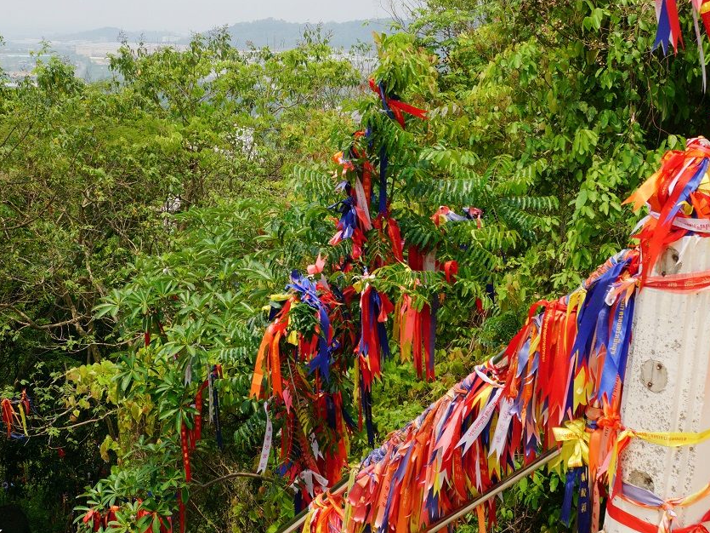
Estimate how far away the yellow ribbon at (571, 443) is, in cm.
226.6
